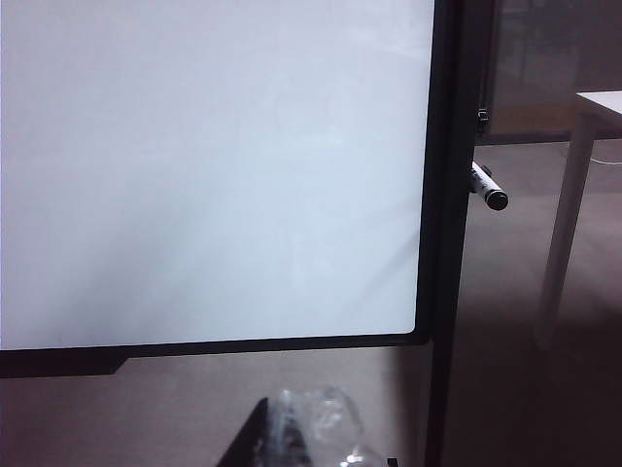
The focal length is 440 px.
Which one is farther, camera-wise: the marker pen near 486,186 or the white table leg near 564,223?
white table leg
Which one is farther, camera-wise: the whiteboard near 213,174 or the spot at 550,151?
spot at 550,151
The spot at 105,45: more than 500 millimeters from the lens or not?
Nope
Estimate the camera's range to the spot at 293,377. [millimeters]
1411
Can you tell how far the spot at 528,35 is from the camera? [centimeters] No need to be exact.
271
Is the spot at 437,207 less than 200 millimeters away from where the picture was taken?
Nope
